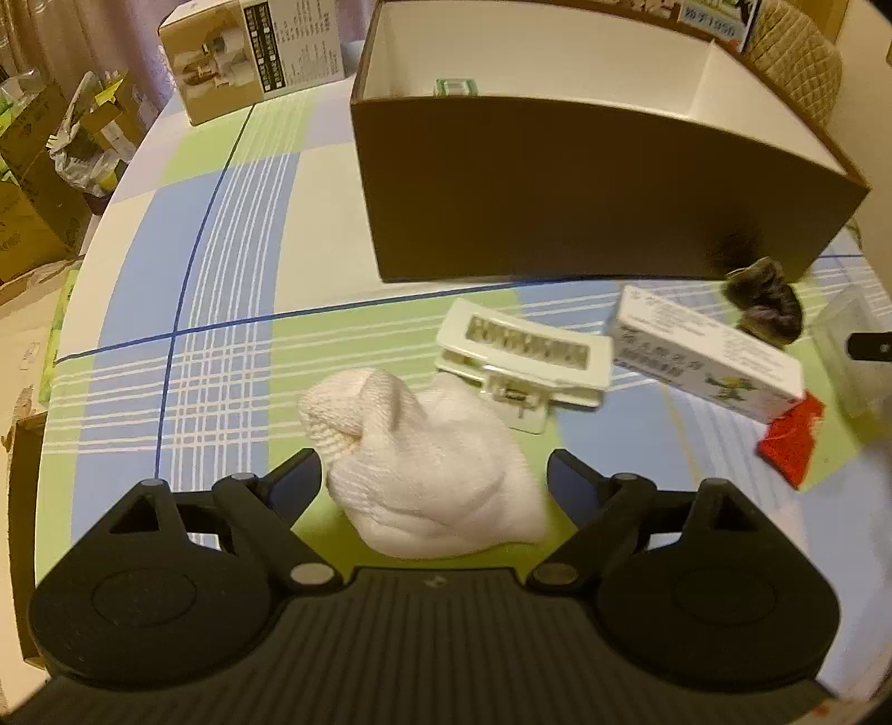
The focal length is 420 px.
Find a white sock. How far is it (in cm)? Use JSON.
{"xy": [428, 474], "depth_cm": 13.9}
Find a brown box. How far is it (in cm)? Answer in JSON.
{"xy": [614, 142], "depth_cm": 15.6}
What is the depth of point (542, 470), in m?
0.19
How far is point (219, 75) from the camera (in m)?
0.31
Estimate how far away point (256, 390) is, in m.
0.21
